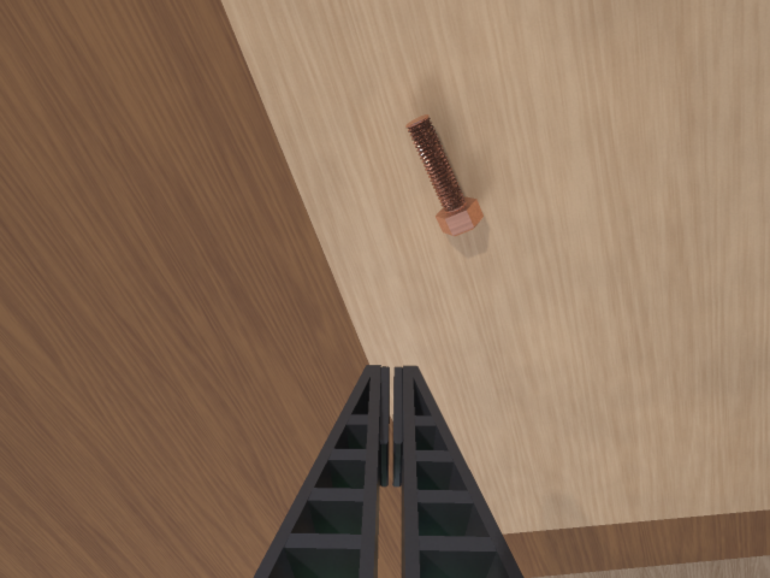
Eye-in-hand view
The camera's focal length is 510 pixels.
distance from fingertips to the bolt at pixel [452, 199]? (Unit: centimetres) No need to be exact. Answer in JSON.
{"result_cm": 15}
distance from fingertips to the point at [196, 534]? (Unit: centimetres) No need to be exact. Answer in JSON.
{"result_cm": 40}
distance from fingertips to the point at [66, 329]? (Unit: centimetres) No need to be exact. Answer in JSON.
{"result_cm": 30}
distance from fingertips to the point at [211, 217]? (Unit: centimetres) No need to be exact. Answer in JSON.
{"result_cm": 20}
